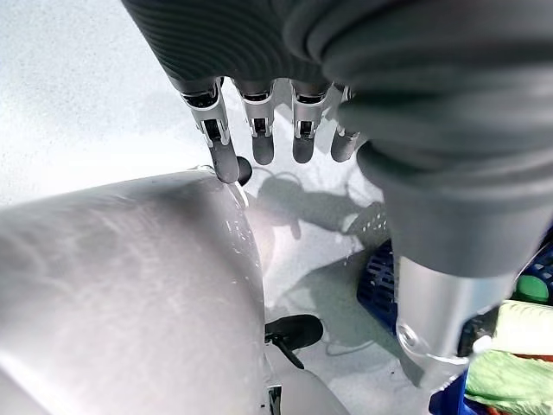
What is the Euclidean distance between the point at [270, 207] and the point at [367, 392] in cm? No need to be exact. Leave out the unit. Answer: 55
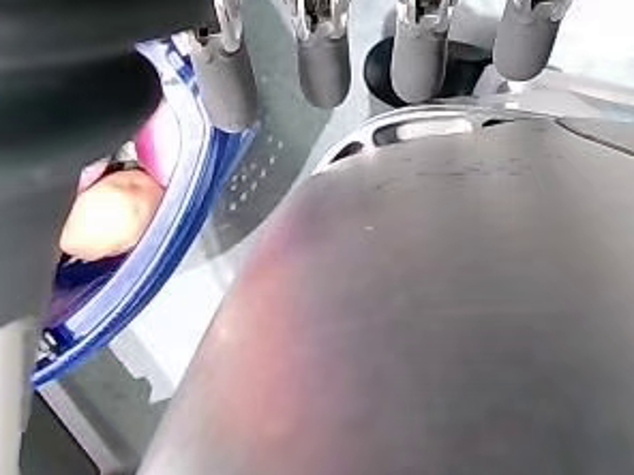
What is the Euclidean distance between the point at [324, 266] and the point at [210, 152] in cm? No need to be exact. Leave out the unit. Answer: 26
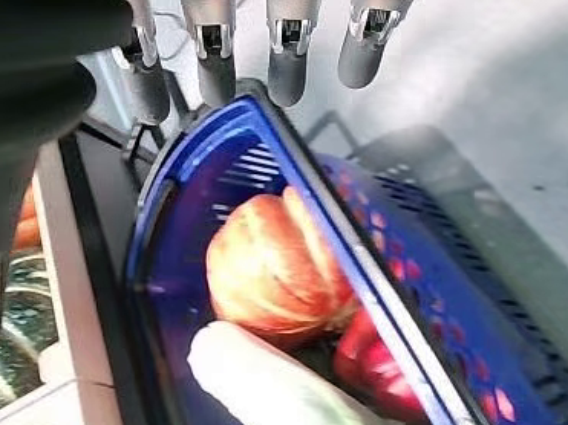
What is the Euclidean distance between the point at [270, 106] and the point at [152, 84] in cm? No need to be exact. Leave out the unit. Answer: 26
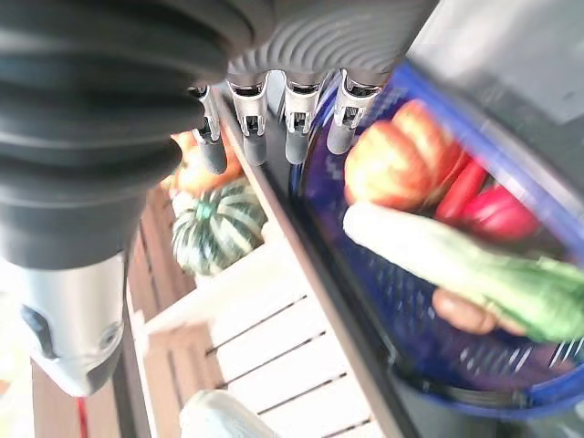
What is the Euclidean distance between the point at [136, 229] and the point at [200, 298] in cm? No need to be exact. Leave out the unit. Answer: 52
